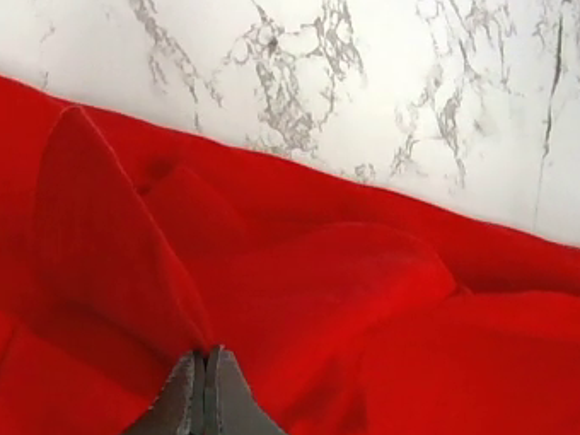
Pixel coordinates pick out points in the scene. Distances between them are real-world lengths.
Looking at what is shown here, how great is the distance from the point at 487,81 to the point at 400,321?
15.1 centimetres

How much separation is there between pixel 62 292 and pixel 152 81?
109mm

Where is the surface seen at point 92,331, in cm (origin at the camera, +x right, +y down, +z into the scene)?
(-7.8, 4.5, 25.5)

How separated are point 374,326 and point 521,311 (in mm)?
94

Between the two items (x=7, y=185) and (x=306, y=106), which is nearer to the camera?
(x=7, y=185)

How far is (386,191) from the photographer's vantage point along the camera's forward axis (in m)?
0.350

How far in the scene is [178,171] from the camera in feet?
0.961

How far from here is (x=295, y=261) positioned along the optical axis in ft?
0.986

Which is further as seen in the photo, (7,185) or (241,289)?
(241,289)

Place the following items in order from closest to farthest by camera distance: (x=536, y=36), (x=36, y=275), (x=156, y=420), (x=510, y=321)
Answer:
(x=156, y=420) → (x=36, y=275) → (x=510, y=321) → (x=536, y=36)

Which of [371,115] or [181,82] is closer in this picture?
[181,82]

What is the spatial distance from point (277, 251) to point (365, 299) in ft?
0.155

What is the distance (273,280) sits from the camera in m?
0.290

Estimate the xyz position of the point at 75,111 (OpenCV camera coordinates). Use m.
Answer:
(-0.069, -0.034, 0.214)

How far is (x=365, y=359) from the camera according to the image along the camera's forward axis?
0.337 metres

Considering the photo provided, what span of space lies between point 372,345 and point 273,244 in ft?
0.257

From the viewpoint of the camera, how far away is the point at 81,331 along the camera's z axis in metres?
0.255

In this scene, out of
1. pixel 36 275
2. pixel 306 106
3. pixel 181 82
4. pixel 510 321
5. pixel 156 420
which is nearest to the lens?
pixel 156 420

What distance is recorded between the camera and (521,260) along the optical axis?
1.246 ft

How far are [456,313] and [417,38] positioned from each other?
14.8 centimetres

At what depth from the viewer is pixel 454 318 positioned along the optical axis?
358mm

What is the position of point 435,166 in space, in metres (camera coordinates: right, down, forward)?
(0.077, -0.027, 0.375)

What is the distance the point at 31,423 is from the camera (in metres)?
0.249
